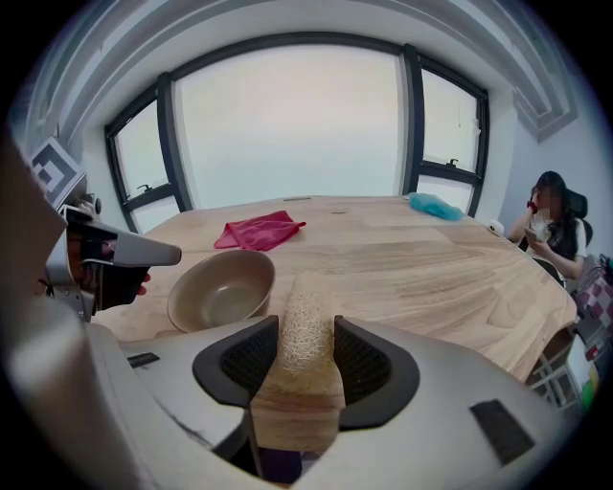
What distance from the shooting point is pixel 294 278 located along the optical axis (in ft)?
0.647

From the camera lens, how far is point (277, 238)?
283 millimetres

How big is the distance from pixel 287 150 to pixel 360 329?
0.954m

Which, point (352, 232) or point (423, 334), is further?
point (352, 232)

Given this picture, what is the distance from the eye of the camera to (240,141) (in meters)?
0.737

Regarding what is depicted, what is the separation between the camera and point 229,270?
17.2 cm

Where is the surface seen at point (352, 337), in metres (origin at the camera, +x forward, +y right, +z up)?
(0.070, 0.026, -0.052)

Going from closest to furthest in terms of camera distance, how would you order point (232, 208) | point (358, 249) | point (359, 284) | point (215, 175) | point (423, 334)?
point (423, 334), point (359, 284), point (358, 249), point (232, 208), point (215, 175)

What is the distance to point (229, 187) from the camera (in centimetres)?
87.7

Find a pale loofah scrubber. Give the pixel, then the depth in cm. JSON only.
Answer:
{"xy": [305, 345], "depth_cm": 8.0}

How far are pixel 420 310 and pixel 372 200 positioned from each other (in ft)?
1.572

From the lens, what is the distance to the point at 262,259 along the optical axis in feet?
0.530

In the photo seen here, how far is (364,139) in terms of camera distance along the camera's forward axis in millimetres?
752

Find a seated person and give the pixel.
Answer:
(550, 215)

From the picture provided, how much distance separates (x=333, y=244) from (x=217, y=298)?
0.672 ft

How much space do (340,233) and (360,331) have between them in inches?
9.59

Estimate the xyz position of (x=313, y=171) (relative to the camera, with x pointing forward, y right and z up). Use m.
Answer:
(0.856, 0.045, 0.459)

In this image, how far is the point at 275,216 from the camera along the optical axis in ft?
1.131

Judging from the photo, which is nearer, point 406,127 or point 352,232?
point 352,232
